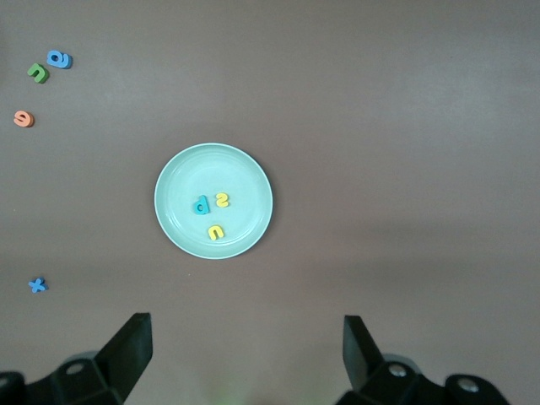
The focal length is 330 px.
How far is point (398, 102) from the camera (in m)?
0.55
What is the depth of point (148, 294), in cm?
60.6
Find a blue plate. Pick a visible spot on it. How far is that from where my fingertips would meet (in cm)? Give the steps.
Where the fingertips would meet: at (250, 322), depth: about 16.4 cm
Blue plate: at (205, 170), depth: about 55.6 cm
Forward = object depth - fingertip depth = 55.6 - 16.4 = 39.2 cm
Right of the fingertips: about -10.3 cm
Down from the fingertips: about -11.6 cm
Straight-line distance = sqrt(forward^2 + right^2 + down^2) = sqrt(39.2^2 + (-10.3)^2 + (-11.6)^2) = 42.2 cm
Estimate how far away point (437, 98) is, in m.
0.54
